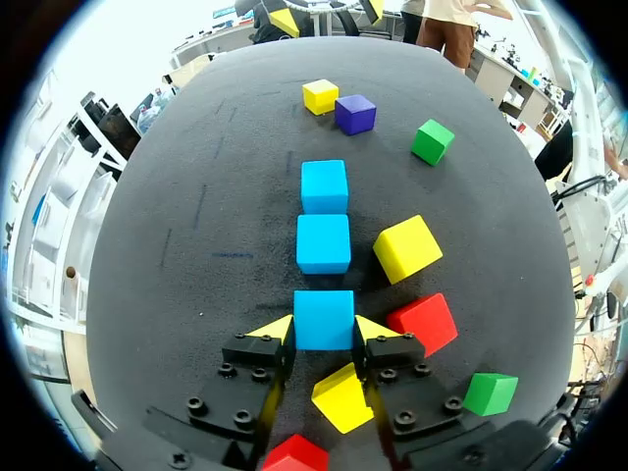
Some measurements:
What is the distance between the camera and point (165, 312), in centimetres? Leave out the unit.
13.0
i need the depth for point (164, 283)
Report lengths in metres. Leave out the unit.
0.139
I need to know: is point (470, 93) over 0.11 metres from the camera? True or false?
true
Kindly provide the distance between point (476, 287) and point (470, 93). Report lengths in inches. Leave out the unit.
15.0
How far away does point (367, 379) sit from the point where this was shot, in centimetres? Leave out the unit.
6.6
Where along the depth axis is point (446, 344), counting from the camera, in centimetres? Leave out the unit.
11.6
